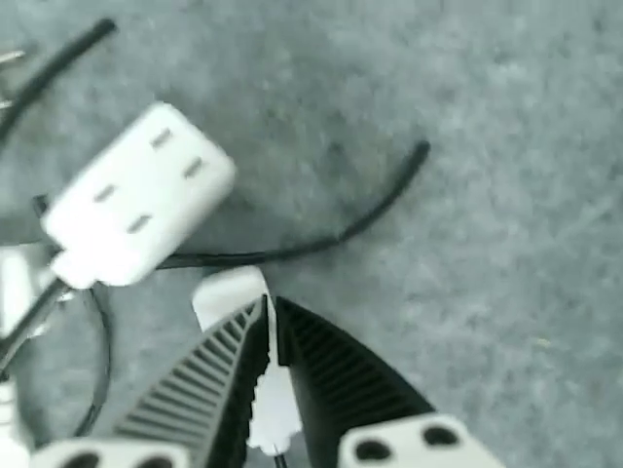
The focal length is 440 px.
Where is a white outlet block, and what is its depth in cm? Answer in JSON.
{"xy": [137, 207], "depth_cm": 11.3}
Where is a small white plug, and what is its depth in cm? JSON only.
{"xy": [233, 292], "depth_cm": 12.9}
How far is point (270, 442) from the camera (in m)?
0.136
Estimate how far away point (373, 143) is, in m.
0.134
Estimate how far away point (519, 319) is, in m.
0.142
